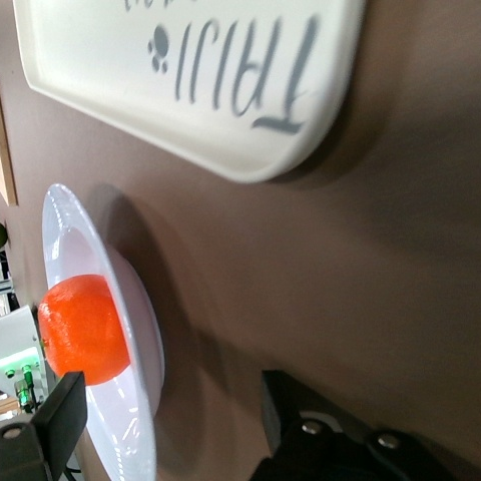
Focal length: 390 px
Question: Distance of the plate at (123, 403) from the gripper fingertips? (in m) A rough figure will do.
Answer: Distance is 0.15 meters.

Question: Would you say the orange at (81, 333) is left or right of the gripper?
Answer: The answer is left.

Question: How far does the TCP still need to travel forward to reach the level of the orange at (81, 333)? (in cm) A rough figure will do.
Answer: 7 centimeters more.

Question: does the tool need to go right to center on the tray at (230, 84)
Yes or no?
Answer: yes

